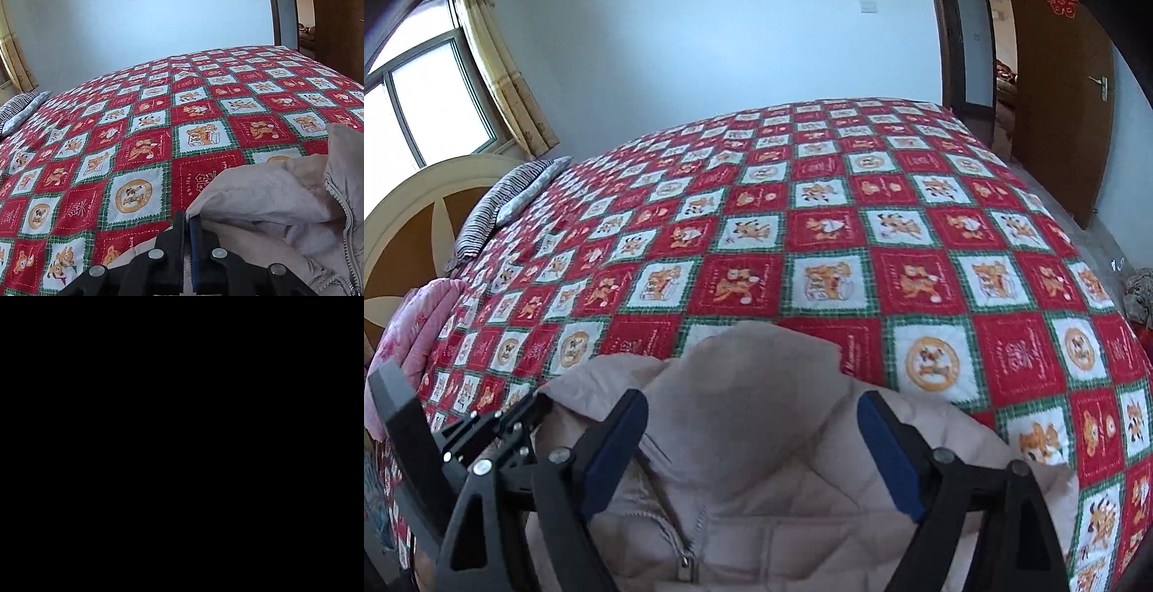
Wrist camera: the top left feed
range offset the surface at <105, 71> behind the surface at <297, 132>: 147 cm
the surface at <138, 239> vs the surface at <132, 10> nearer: the surface at <138, 239>
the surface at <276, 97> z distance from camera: 38 cm
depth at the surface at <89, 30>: 147 cm
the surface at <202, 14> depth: 153 cm
